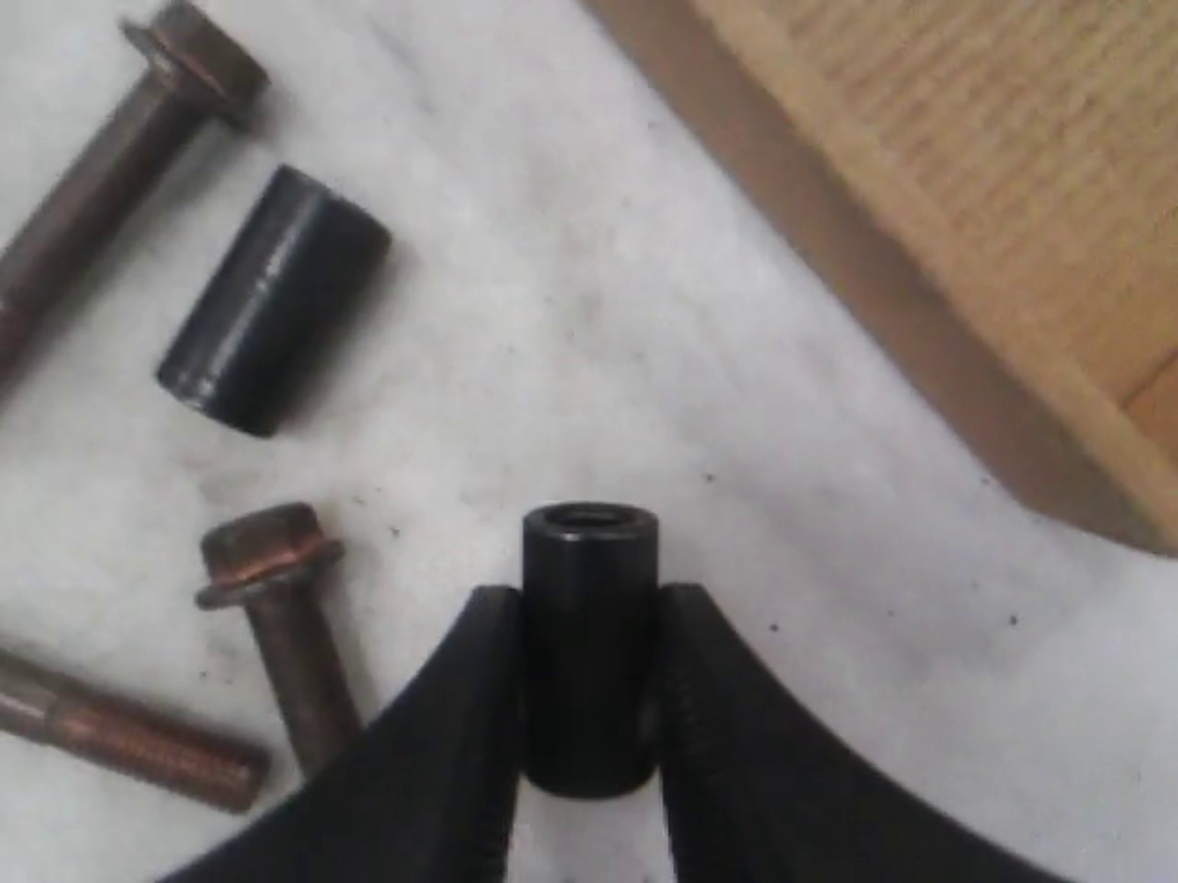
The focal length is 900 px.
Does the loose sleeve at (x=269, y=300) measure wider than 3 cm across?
No
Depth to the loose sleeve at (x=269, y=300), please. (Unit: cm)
11.7 cm
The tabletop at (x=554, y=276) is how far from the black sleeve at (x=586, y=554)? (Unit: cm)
4.8 cm
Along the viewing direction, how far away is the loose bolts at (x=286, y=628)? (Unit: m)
0.119 m
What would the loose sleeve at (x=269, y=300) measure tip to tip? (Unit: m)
0.033 m
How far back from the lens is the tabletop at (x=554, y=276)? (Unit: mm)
135 mm
